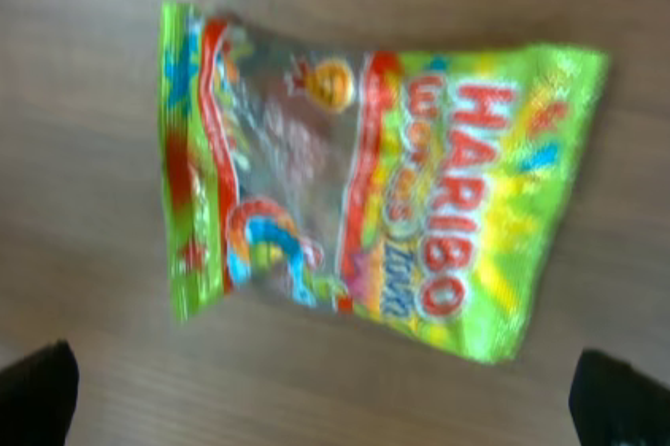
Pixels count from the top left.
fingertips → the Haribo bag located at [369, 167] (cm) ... 15.4
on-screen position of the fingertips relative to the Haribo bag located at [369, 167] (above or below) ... below
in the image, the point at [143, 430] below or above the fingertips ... below
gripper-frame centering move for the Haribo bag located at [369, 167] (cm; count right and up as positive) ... [2.0, -2.3]
